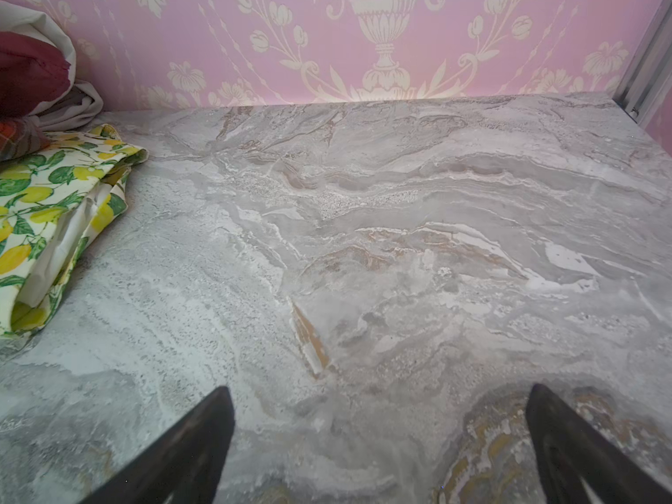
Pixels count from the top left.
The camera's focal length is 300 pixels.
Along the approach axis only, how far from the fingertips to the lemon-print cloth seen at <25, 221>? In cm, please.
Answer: Around 14.2 centimetres forward.
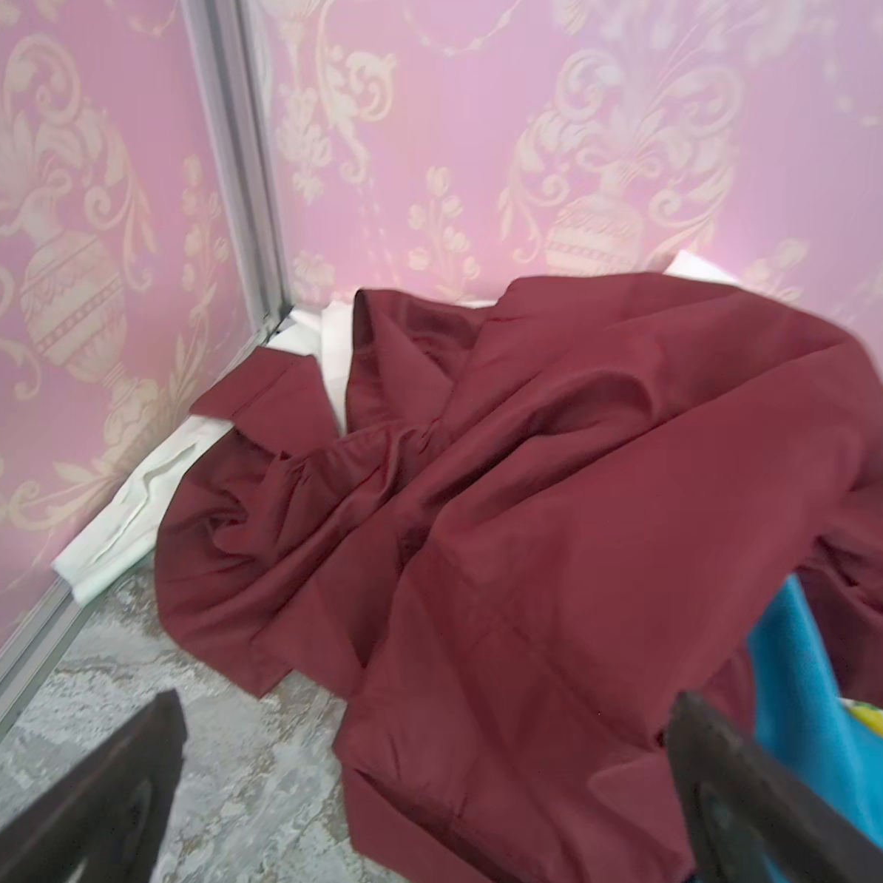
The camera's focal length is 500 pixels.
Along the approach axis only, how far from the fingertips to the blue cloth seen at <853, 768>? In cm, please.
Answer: Around 3.8 centimetres forward.
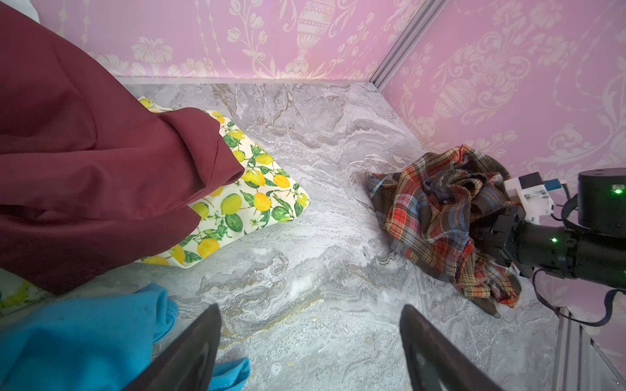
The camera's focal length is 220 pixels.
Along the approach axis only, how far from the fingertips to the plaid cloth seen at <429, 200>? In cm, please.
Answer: Around 25.9 centimetres forward.
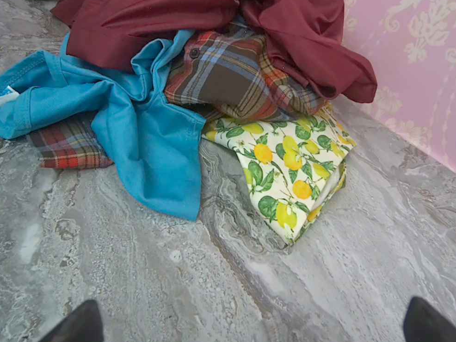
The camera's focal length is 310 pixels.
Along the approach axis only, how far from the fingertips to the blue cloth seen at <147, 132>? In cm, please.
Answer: Around 24.7 centimetres forward.
